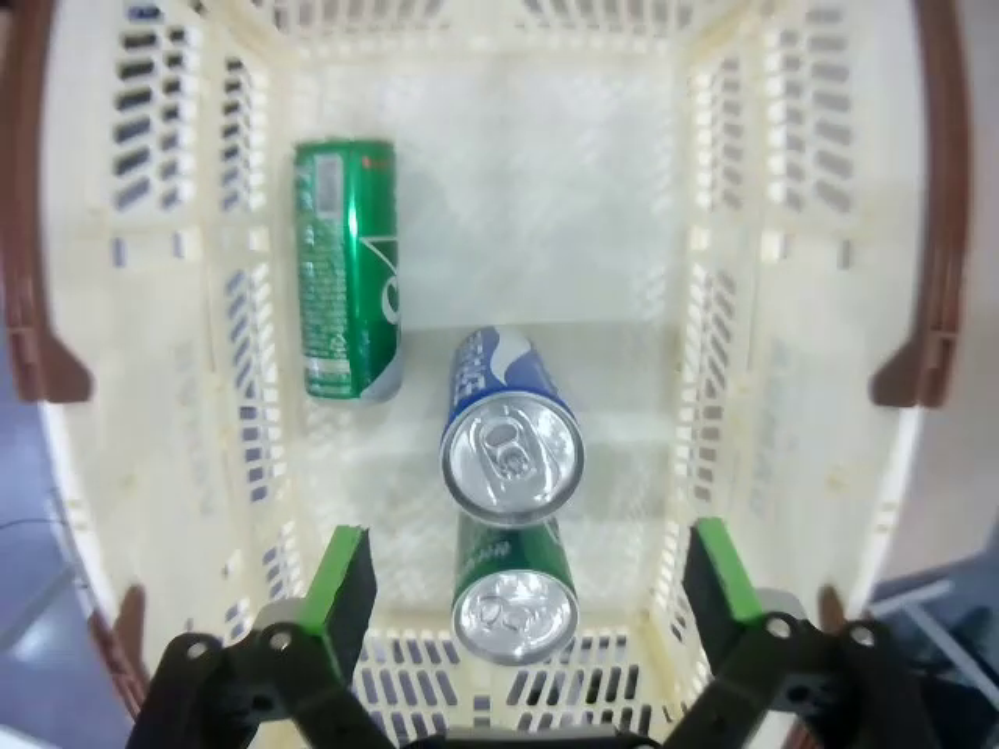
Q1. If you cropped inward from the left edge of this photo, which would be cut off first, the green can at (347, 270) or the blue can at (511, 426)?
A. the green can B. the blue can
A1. A.

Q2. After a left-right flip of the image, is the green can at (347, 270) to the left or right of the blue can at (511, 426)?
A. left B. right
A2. B.

